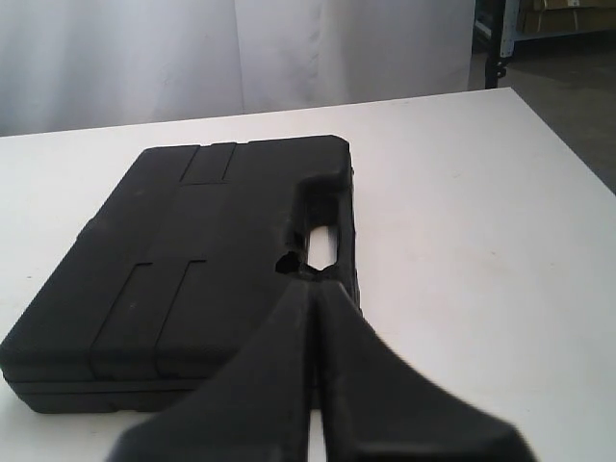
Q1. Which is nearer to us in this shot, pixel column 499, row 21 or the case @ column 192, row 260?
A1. The case @ column 192, row 260

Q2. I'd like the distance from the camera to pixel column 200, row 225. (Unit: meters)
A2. Around 0.367 meters

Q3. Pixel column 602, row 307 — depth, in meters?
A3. Around 0.338 meters

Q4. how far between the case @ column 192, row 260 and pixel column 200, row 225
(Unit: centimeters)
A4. Around 4.3 centimeters

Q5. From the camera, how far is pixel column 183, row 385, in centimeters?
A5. Around 28.0 centimeters

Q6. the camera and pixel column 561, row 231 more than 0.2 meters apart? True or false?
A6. True

